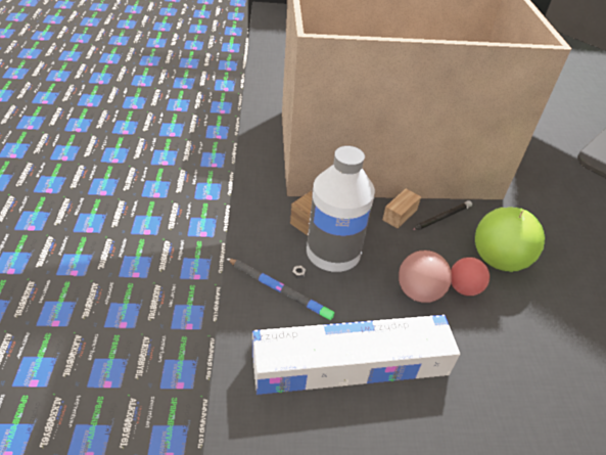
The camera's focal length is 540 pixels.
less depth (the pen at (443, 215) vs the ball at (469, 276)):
the ball
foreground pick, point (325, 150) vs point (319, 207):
point (319, 207)
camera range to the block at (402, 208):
27 inches
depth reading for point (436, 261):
22 inches
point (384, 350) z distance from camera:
20 inches
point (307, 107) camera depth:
24 inches
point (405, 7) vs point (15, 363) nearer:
point (405, 7)
